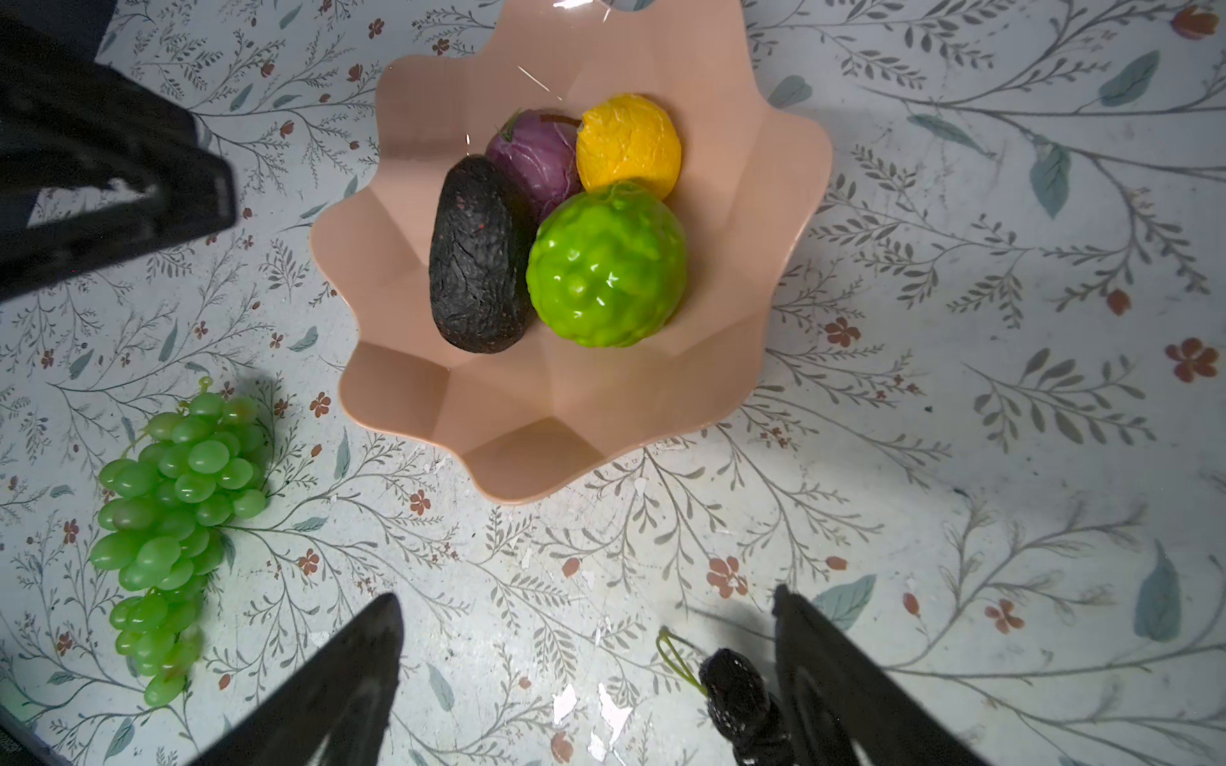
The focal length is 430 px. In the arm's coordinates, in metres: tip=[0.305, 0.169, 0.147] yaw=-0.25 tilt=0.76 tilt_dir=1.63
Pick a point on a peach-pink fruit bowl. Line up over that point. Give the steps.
Peach-pink fruit bowl: pixel (550, 431)
Going straight down, the gripper lands at: (659, 544)
Offset right in the image ≈ -0.046 m
Offset up in the image ≈ 0.051 m
Image right, in the arm's axes = (cos(yaw), sin(yaw)) = (cos(-0.25), sin(-0.25)) = (0.969, -0.247)
Image up, in the arm's axes = (-sin(yaw), cos(yaw)) = (0.247, 0.969)
Move = offset right × image right + offset up × image up = -0.046 × (0.969, -0.247) + 0.051 × (0.247, 0.969) = (-0.032, 0.061) m
New position = tip + move = (0.305, 0.169) + (-0.032, 0.061) = (0.273, 0.230) m
Distance to move = √((-0.032)² + 0.061²) = 0.069 m
Lined up to begin with (within 0.02 m)? 0.069 ≥ 0.02, so no
